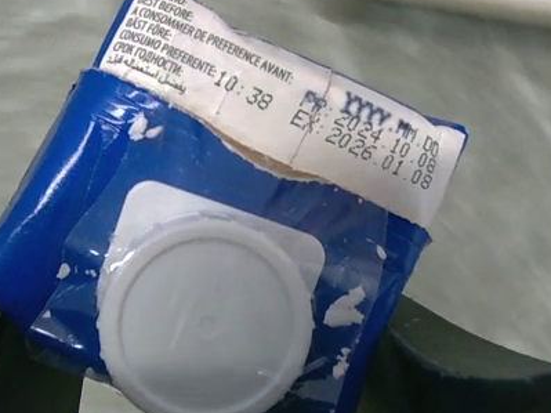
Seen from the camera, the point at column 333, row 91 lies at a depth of 9 centimeters.
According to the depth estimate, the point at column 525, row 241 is 35 centimeters from the camera.
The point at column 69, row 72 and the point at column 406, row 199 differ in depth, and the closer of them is the point at column 406, row 199.
